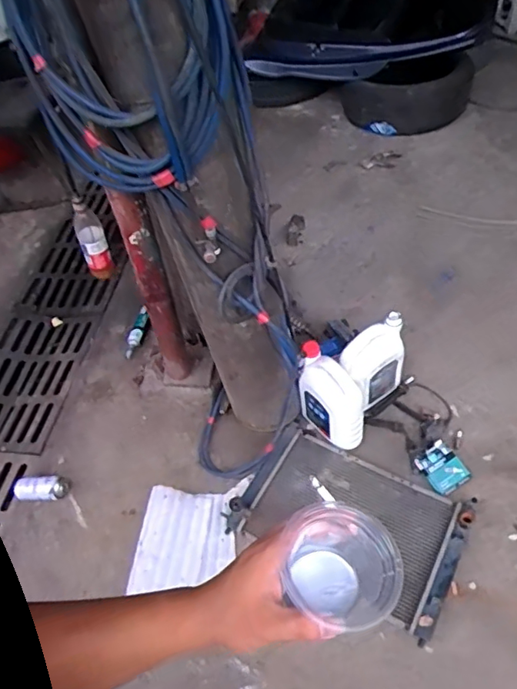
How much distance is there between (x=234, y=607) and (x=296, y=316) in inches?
58.98

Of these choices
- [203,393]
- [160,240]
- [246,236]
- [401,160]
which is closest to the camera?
[246,236]

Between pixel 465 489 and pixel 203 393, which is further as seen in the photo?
pixel 203 393

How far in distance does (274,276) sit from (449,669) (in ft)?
3.13

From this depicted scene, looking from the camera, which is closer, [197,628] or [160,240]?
[197,628]

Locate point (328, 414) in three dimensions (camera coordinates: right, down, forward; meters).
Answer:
(0.193, 0.193, 1.486)

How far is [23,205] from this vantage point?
2.47m

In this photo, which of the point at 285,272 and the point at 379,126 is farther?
the point at 379,126

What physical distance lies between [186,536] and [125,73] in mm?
1105

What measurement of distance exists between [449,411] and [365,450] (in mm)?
283

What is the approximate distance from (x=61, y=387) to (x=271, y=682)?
3.740 ft

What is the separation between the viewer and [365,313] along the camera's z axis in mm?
1818

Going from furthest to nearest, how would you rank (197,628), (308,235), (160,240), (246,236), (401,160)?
(401,160) → (308,235) → (160,240) → (246,236) → (197,628)

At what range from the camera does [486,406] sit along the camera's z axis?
158.9cm

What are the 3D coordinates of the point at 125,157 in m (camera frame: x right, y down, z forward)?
(-0.231, -0.324, 0.930)

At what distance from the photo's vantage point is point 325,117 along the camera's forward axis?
8.565ft

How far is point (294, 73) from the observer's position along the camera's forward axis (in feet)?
8.19

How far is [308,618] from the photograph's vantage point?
393mm

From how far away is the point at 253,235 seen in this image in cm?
110.6

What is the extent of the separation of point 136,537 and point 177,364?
1.607ft

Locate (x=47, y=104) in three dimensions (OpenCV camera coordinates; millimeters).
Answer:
(-371, -422, 943)

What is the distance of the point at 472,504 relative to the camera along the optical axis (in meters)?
1.39

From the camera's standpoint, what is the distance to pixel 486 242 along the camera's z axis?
2048 mm
